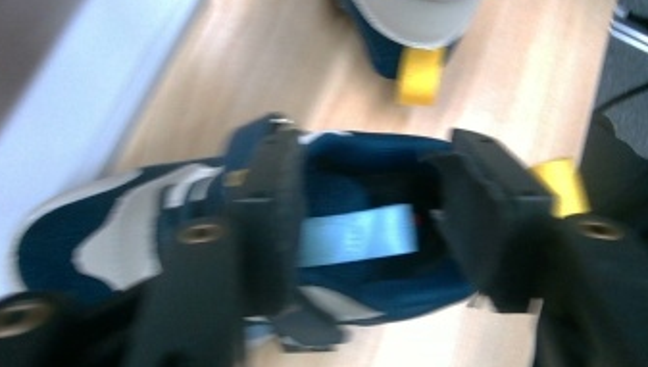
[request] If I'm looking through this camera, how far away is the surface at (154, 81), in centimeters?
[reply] 24.1
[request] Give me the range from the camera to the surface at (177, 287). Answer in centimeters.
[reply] 6.4
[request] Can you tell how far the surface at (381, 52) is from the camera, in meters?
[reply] 0.218
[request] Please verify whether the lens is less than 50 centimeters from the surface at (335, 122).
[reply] Yes
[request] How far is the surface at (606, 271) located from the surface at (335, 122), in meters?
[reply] 0.198
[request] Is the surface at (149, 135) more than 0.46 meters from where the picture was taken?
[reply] No
